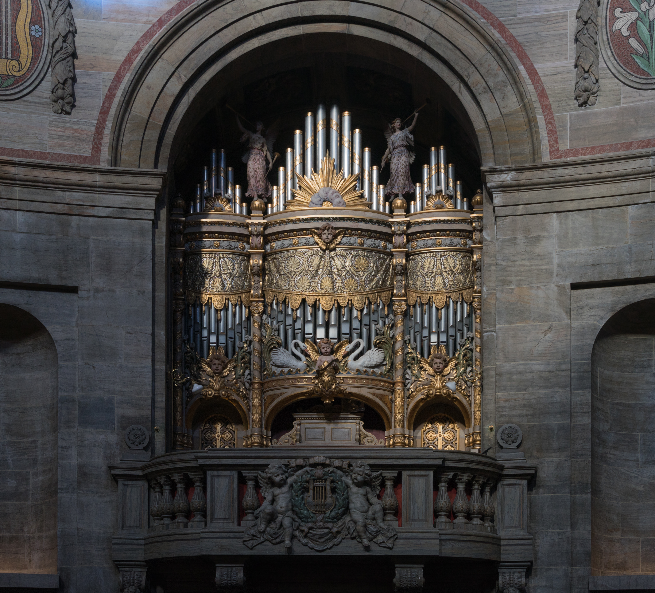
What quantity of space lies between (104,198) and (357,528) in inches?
241

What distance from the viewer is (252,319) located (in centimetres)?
2309

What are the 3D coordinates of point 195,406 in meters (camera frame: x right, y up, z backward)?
(-2.03, -1.69, -22.75)

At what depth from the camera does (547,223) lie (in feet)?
70.3

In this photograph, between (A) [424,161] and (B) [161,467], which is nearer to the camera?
(B) [161,467]

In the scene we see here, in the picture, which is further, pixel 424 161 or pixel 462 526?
pixel 424 161

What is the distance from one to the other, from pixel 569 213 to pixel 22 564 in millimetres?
9420

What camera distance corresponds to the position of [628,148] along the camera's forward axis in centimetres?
2122

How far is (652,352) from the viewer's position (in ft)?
70.7

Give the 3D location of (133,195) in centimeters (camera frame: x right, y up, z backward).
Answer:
(-285, 149, -2172)

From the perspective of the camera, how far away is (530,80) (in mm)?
21875

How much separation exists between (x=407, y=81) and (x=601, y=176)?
3886 mm

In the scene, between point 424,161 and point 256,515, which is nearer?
point 256,515

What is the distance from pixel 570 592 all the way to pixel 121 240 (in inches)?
320

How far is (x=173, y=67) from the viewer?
22250mm

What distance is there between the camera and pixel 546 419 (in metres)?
21.0

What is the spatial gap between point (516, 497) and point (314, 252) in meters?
5.11

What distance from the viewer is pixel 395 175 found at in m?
23.5

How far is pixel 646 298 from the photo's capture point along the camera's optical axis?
21.0m

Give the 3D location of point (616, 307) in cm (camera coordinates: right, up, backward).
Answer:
(413, -15, -2111)

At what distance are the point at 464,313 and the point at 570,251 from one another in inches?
90.8
